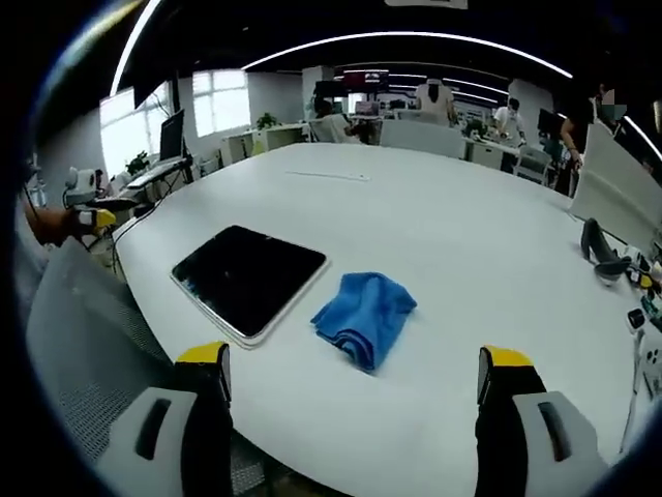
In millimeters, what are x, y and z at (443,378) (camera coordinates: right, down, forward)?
(92, 116, 161)

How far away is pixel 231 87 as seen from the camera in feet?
10.830

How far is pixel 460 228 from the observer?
0.365m

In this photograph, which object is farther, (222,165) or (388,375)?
(222,165)

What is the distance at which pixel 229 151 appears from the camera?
367.9cm

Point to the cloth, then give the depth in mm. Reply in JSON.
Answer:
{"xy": [363, 318], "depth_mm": 192}

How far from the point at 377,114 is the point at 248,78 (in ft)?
11.536

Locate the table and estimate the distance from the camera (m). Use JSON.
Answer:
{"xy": [454, 237], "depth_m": 0.340}

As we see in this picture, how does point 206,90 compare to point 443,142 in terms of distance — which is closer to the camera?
point 443,142

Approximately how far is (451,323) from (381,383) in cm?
10.3

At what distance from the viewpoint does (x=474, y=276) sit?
0.263 m

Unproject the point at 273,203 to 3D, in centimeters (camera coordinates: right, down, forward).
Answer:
(-15.4, -11.0, 46.0)

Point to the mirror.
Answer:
(250, 281)

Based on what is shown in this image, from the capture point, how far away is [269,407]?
0.145 metres

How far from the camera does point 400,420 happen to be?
135mm

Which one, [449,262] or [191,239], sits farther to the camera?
[191,239]

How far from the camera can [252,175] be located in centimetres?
66.2

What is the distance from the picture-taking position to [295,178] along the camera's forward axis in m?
0.597

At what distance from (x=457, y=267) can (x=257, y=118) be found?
5437mm

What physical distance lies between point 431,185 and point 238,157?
4514 mm
